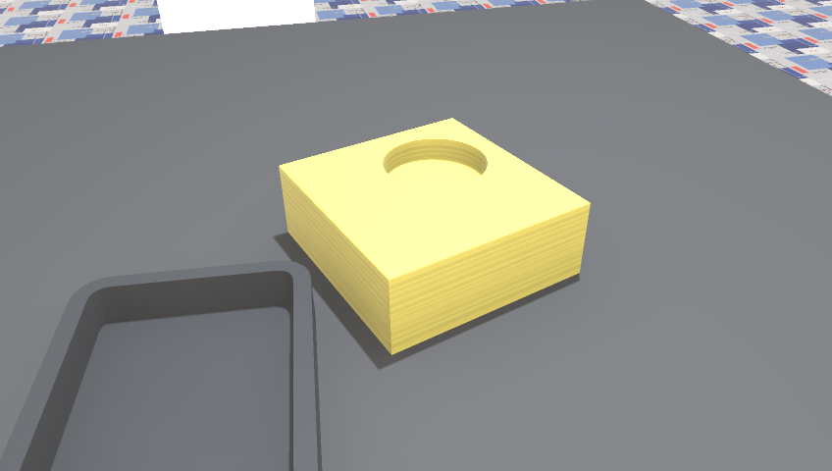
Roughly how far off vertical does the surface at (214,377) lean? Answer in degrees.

90

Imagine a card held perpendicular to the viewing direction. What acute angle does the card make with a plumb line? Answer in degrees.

34

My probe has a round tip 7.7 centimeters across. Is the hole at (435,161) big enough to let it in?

No.

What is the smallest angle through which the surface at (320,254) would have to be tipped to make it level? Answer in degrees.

90

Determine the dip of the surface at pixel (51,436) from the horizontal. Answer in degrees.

90

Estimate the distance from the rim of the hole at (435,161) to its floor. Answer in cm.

0.9

